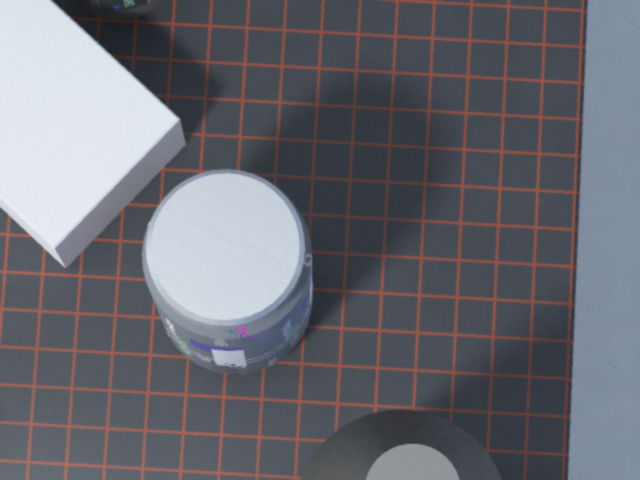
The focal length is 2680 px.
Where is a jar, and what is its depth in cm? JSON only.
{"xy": [230, 270], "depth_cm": 100.5}
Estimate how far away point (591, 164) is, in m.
1.824
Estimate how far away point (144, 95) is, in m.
1.105
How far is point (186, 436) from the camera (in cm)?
113.4
